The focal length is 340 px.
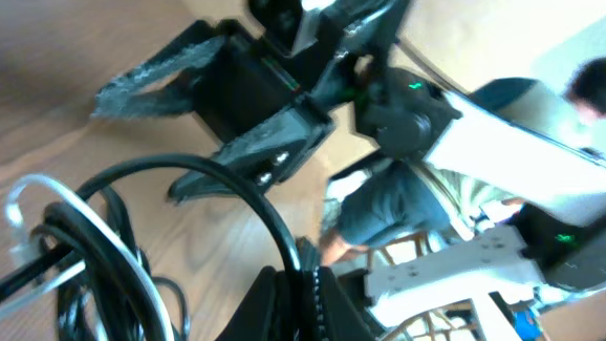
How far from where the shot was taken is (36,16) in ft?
1.50

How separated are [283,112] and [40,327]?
11.83 inches

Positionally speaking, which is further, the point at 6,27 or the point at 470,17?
the point at 470,17

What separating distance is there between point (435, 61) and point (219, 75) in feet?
2.36

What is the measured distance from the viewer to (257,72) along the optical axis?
0.653ft

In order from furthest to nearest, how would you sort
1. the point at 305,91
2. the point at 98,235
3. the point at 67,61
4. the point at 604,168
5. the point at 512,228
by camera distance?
the point at 67,61 → the point at 512,228 → the point at 604,168 → the point at 305,91 → the point at 98,235

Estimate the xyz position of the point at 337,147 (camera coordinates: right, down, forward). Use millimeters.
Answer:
(99, -68, 1003)

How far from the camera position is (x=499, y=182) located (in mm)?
311

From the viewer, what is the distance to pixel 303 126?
0.20 meters

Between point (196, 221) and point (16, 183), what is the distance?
228 mm

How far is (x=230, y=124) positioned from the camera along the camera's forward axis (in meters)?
0.22

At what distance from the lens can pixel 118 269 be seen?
0.10 metres

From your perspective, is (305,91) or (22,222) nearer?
(305,91)

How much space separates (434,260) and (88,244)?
40.5cm

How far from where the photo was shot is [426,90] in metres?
0.28

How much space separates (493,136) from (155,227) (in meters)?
0.41

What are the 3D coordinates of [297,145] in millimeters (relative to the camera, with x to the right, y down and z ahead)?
(-3, -15, 199)

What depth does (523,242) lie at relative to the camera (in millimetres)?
373

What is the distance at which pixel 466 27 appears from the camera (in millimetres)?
752

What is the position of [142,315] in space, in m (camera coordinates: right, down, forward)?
(-0.048, 0.043, 0.100)

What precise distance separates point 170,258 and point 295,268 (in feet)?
1.33

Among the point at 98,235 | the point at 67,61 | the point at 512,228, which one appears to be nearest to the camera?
the point at 98,235

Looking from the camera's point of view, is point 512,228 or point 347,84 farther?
point 512,228
